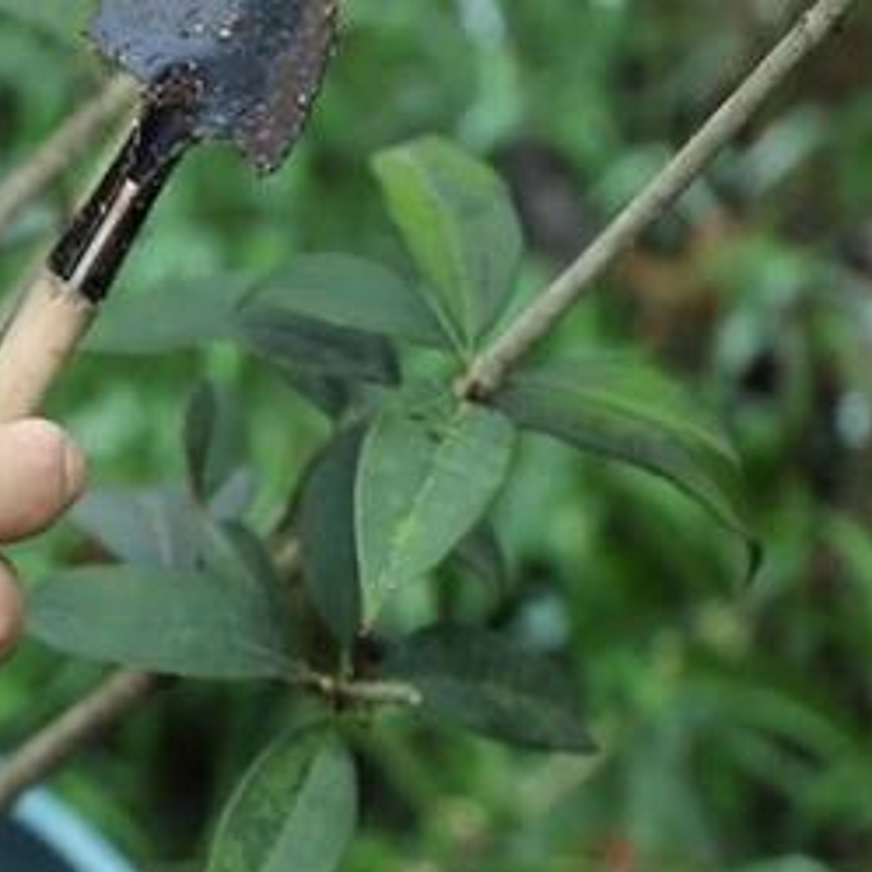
what is distance of the wooden trowel handle to the camera -> 30in
Checking: how far is the plant stem located at (33, 758) from the wooden trowel handle located at (33, 351)? -> 6in
Taking depth into account, what's the distance between the surface at (141, 537) and the green leaf located at (162, 621)? -> 4in
